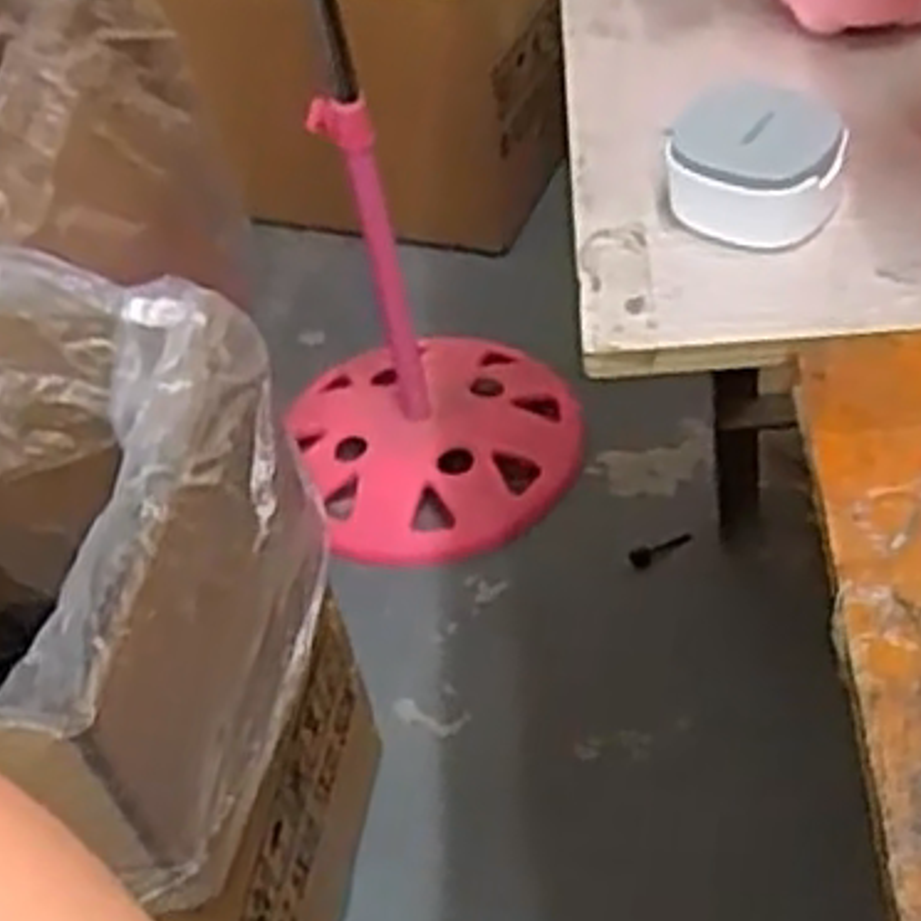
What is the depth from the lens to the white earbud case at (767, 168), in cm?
48.9
